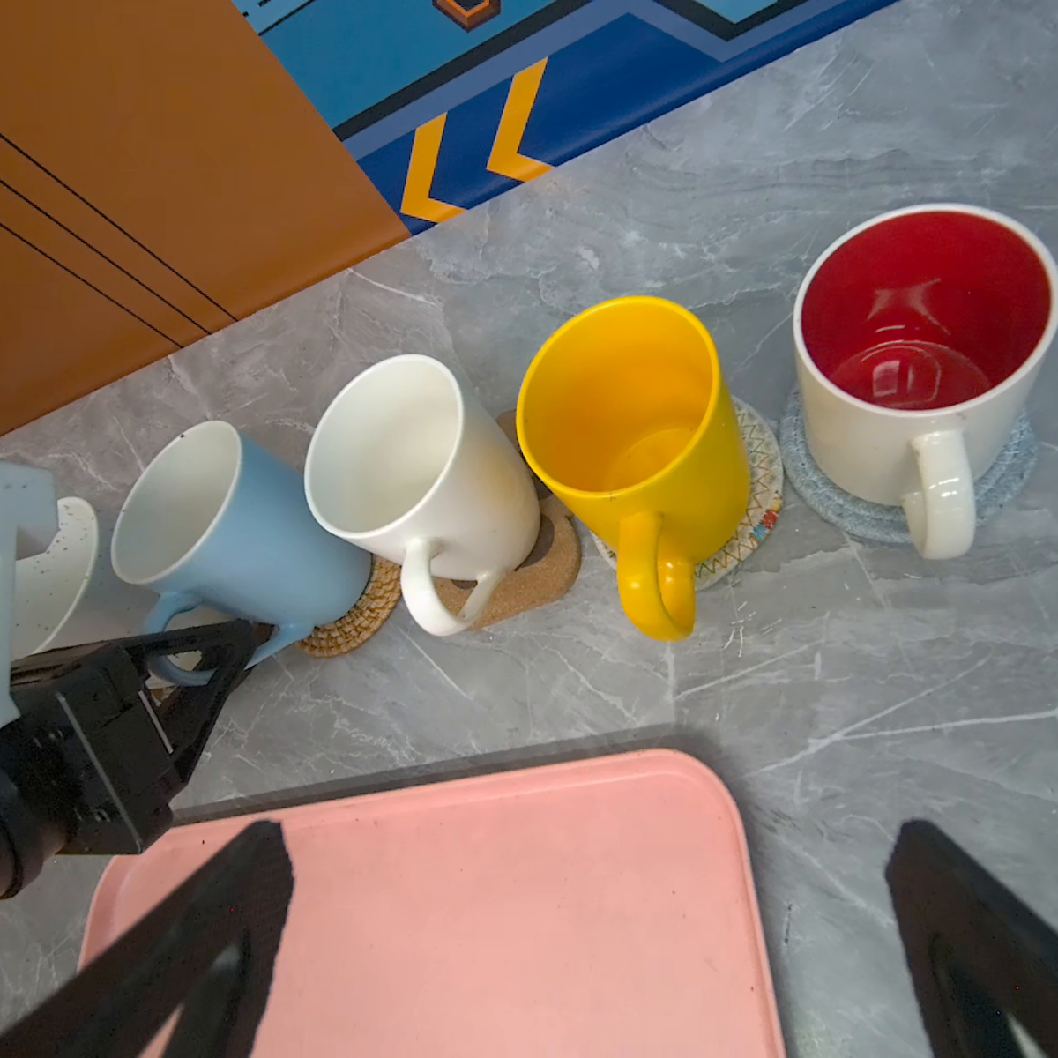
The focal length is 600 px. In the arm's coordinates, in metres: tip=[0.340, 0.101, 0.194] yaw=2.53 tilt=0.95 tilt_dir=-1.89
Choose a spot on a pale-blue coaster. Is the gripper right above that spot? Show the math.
Pale-blue coaster: at (867, 519)
Going straight down, the gripper lands at: (756, 818)
Error right in the image: about 0.064 m
Error up in the image: about 0.114 m
Image right, in the arm's axes = (cos(yaw), sin(yaw)) = (cos(2.53), sin(2.53)) = (-0.819, 0.574)
Image up, in the arm's axes = (-sin(yaw), cos(yaw)) = (-0.574, -0.819)
Move = error right * image right + error up * image up = 0.064 * (-0.819, 0.574) + 0.114 * (-0.574, -0.819) = (-0.118, -0.057) m
Target = tip + move = (0.340, 0.101) + (-0.118, -0.057) = (0.222, 0.044) m
Distance to move = sqrt((-0.118)^2 + (-0.057)^2) = 0.131 m
Lined up (within 0.02 m)? 0.131 >= 0.02, so no
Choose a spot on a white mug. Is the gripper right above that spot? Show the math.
White mug: at (408, 453)
Going straight down, the gripper lands at: (756, 818)
Error right in the image: about -0.142 m
Error up in the image: about 0.156 m
Image right, in the arm's axes = (cos(yaw), sin(yaw)) = (cos(2.53), sin(2.53)) = (-0.819, 0.574)
Image up, in the arm's axes = (-sin(yaw), cos(yaw)) = (-0.574, -0.819)
Move = error right * image right + error up * image up = -0.142 * (-0.819, 0.574) + 0.156 * (-0.574, -0.819) = (0.027, -0.209) m
Target = tip + move = (0.340, 0.101) + (0.027, -0.209) = (0.367, -0.108) m
Distance to move = sqrt(0.027^2 + (-0.209)^2) = 0.211 m
Lined up (within 0.02 m)? 0.211 >= 0.02, so no
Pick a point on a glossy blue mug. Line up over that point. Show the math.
Glossy blue mug: at (220, 538)
Going straight down, the gripper lands at: (756, 818)
Error right in the image: about -0.209 m
Error up in the image: about 0.110 m
Image right, in the arm's axes = (cos(yaw), sin(yaw)) = (cos(2.53), sin(2.53)) = (-0.819, 0.574)
Image up, in the arm's axes = (-sin(yaw), cos(yaw)) = (-0.574, -0.819)
Move = error right * image right + error up * image up = -0.209 * (-0.819, 0.574) + 0.110 * (-0.574, -0.819) = (0.108, -0.210) m
Target = tip + move = (0.340, 0.101) + (0.108, -0.210) = (0.448, -0.109) m
Distance to move = sqrt(0.108^2 + (-0.210)^2) = 0.236 m
Lined up already (within 0.02 m)? 0.236 >= 0.02, so no
